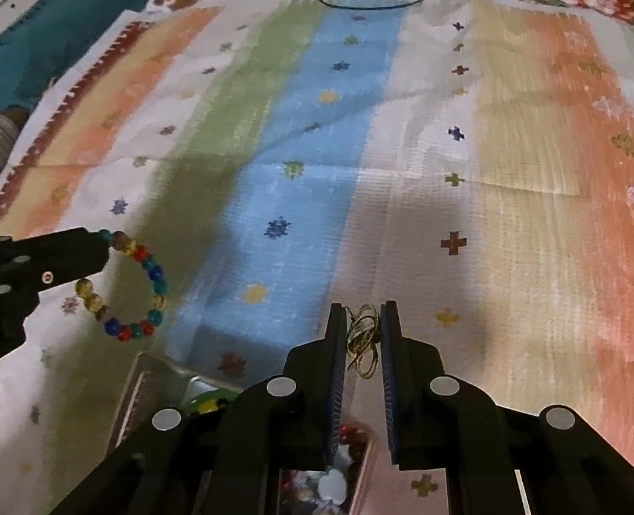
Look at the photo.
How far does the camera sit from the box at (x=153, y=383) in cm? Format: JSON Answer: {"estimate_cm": 20.8}
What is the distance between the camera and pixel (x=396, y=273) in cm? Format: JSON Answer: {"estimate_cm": 26.0}
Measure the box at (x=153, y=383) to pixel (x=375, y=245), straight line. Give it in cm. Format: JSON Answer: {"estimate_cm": 18.4}
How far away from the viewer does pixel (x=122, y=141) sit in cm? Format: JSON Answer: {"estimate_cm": 41.1}
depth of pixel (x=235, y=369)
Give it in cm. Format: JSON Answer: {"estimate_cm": 25.2}
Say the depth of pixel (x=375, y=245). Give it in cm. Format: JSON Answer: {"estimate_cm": 27.4}
